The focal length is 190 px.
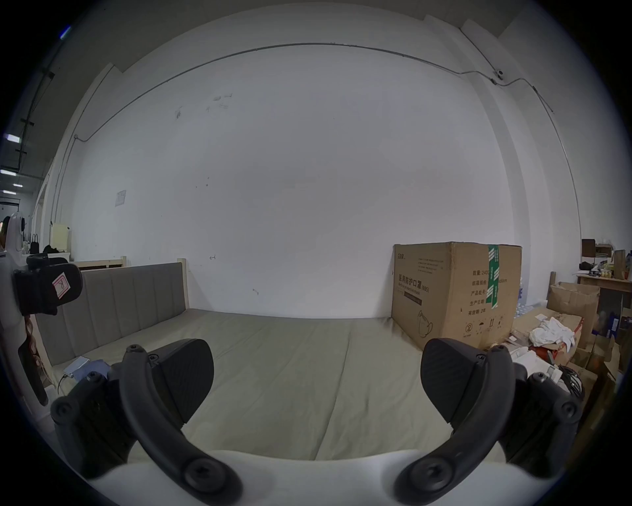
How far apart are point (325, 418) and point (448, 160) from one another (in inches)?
69.77

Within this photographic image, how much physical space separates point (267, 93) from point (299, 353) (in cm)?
189.2

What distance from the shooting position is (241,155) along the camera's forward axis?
1.196 metres

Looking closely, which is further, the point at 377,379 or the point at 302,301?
the point at 302,301

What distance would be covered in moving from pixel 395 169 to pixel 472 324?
1.086m

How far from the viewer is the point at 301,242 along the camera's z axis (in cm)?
119.8

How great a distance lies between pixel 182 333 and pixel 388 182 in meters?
1.581

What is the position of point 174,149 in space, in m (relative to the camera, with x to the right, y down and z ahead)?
(-1.285, -0.946, 1.209)

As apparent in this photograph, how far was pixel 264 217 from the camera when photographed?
1.200 metres

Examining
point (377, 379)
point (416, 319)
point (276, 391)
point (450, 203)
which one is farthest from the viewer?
point (450, 203)

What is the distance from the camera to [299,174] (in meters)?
1.189

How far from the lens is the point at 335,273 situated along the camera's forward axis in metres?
1.196

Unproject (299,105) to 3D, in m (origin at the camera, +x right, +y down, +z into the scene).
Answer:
(-0.133, -1.167, 1.176)

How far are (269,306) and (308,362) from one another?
0.618m

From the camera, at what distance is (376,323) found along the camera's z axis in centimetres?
107.4

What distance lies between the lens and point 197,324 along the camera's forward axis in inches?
36.41

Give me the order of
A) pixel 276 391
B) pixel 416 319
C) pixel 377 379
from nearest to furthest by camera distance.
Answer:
pixel 276 391, pixel 377 379, pixel 416 319

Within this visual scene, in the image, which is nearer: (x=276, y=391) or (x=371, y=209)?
(x=276, y=391)

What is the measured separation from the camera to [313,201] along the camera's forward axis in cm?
119.1

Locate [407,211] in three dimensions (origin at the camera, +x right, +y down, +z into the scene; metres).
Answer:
(0.634, -0.288, 1.174)

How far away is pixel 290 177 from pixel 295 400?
47.82 inches

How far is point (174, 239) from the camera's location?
1.216 meters

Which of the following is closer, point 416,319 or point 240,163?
point 416,319
